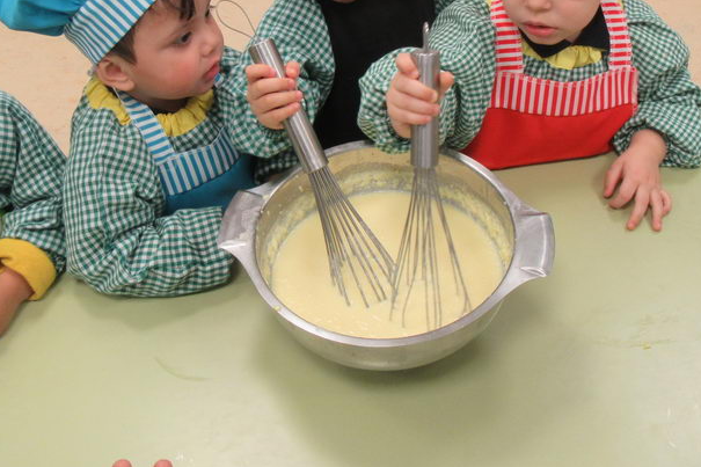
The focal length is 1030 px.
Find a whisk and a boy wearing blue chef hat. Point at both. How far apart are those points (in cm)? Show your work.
Whisk: pixel (425, 220), depth ~ 103.0 cm
Boy wearing blue chef hat: pixel (131, 86), depth ~ 112.8 cm
Gap across the image ~ 34.4 cm
Depth gap = 112.8 - 103.0 = 9.8 cm
Straight-line distance = sqrt(gap across the image**2 + depth gap**2) = sqrt(34.4**2 + 9.8**2) = 35.8 cm
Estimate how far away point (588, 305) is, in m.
1.025
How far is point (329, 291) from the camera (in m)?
1.019
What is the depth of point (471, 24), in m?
1.178
